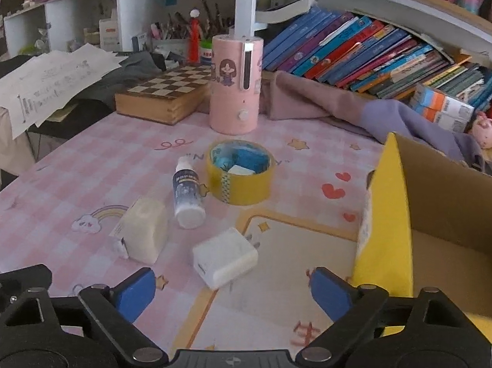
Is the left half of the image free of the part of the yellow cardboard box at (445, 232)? yes
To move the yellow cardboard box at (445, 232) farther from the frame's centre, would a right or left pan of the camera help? left
